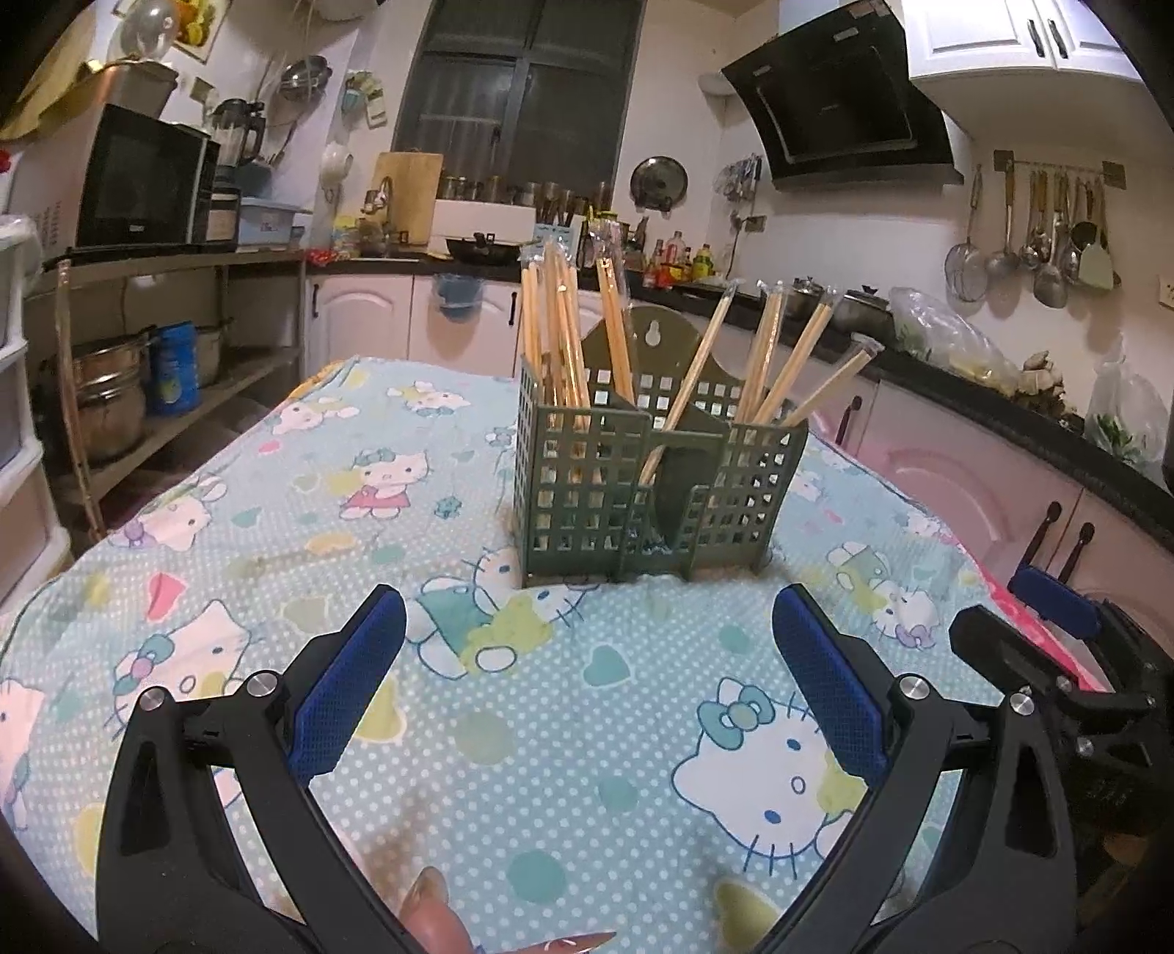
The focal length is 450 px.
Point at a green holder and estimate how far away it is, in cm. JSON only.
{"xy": [585, 518], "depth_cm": 26.2}
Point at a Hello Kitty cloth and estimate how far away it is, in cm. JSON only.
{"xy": [621, 759], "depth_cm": 16.2}
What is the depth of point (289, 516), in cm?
27.1
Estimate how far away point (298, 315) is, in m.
1.365
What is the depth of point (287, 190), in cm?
132.8
